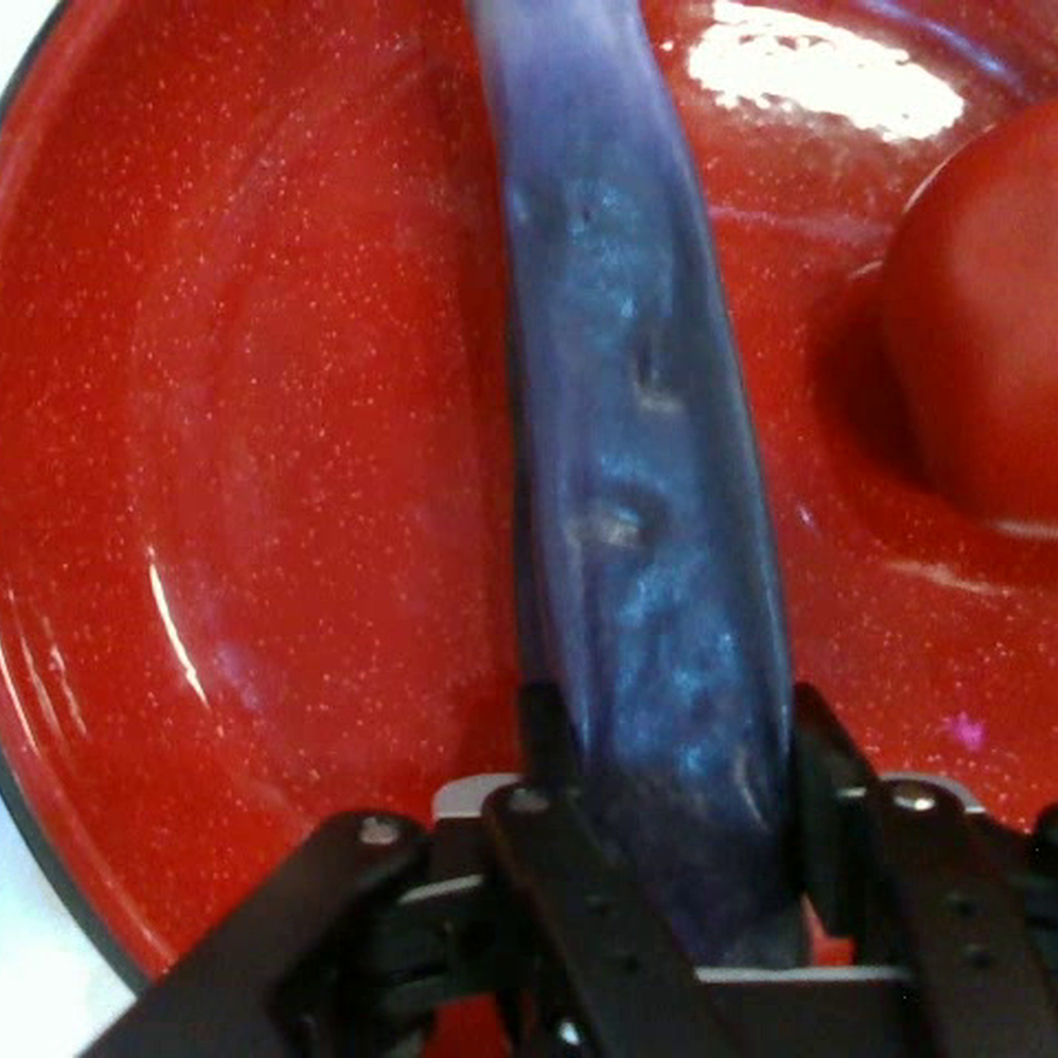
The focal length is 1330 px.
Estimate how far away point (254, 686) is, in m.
0.228
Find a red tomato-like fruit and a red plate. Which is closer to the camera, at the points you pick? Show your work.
Red tomato-like fruit: at (1021, 331), depth ≈ 19.4 cm
Red plate: at (252, 554), depth ≈ 23.2 cm
Compare the depths: 19.4 < 23.2
Closer to the camera: red tomato-like fruit
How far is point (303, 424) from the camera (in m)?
0.236
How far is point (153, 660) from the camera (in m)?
0.222
